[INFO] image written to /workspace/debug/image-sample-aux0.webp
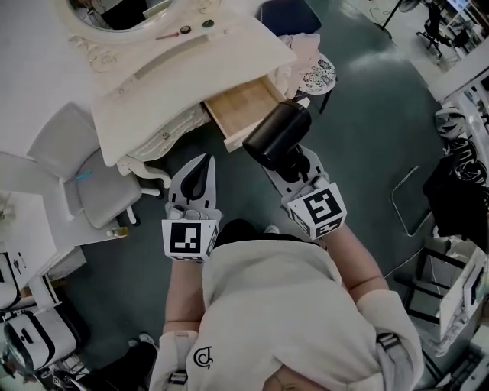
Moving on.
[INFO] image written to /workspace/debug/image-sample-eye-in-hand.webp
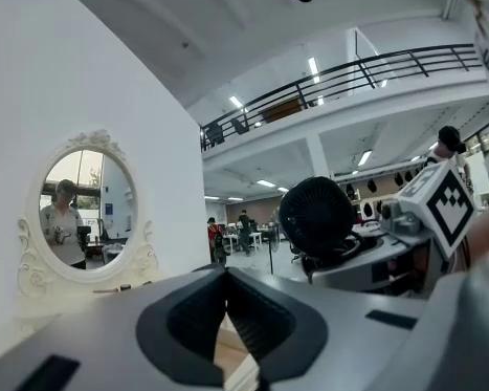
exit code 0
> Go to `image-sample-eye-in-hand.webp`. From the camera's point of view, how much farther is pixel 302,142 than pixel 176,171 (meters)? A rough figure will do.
Roughly 1.7m farther from the camera.
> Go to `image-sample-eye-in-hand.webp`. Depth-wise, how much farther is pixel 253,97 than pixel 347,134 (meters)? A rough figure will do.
Approximately 2.0m.
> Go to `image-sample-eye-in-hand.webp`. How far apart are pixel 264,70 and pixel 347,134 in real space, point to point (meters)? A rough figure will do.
Somewhere around 2.9m.
